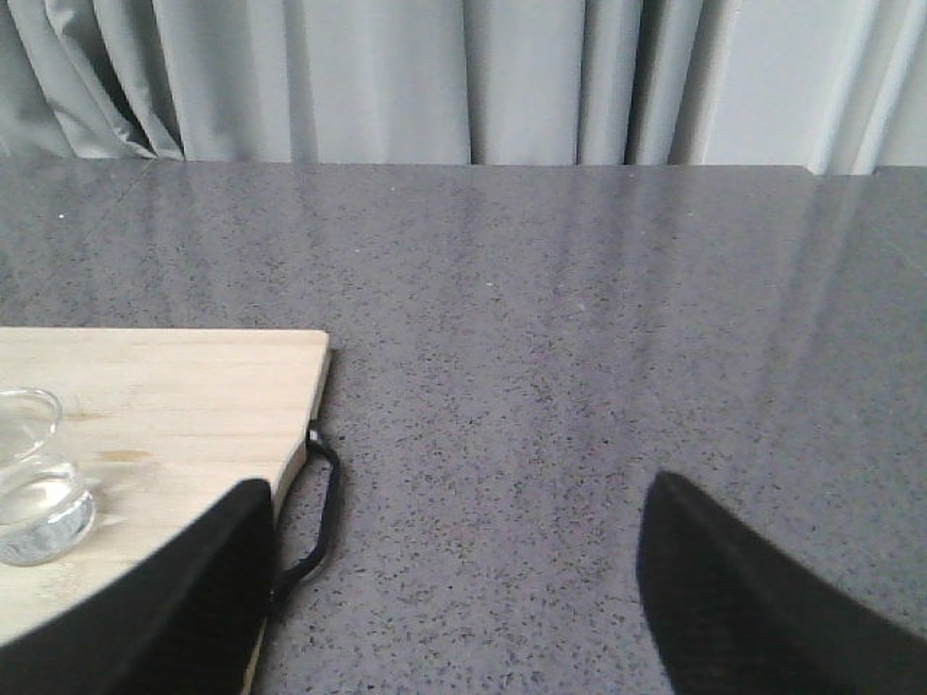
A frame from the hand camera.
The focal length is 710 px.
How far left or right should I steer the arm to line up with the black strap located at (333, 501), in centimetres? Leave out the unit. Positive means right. -6.4
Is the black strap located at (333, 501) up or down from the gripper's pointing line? down
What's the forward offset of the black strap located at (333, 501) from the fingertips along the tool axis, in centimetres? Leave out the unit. 19.8
